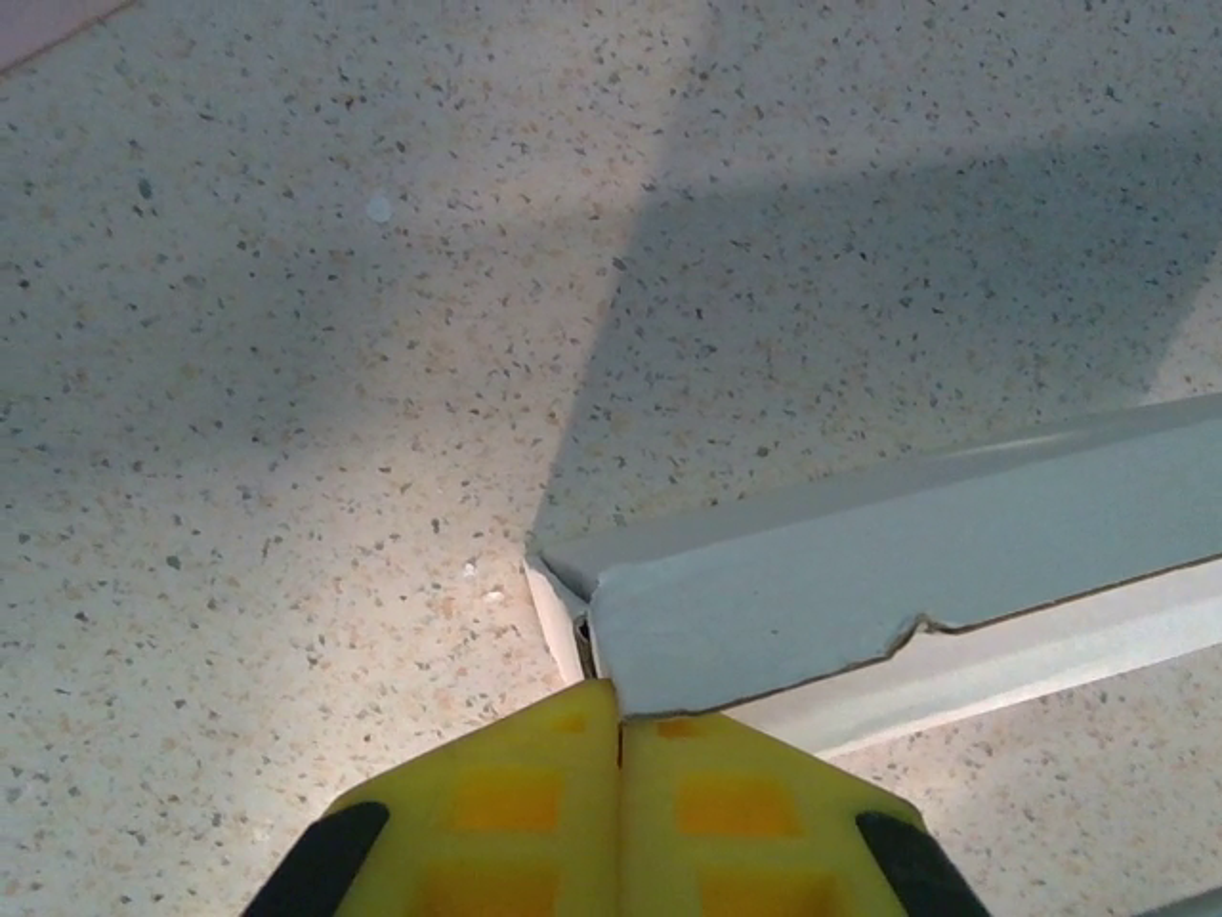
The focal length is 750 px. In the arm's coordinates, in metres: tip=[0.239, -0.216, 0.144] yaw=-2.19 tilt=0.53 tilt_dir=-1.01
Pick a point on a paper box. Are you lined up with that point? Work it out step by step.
Paper box: at (842, 612)
Going straight down, the gripper lands at: (529, 581)
Offset right in the picture ≈ 0.028 m
Offset up in the picture ≈ 0.014 m (as if seen from straight overhead; perspective puts the point's pixel below the landing spot)
Picture right, in the arm's axes = (cos(yaw), sin(yaw)) = (cos(-2.19), sin(-2.19)) = (-0.580, -0.814)
Picture up, in the arm's axes = (-sin(yaw), cos(yaw)) = (0.814, -0.580)
Move = offset right × picture right + offset up × picture up = 0.028 × (-0.580, -0.814) + 0.014 × (0.814, -0.580) = (-0.005, -0.031) m
New position = tip + move = (0.239, -0.216) + (-0.005, -0.031) = (0.234, -0.247) m
Distance to move = √((-0.005)² + (-0.031)²) = 0.031 m
Lined up (within 0.02 m)? 0.031 ≥ 0.02, so no
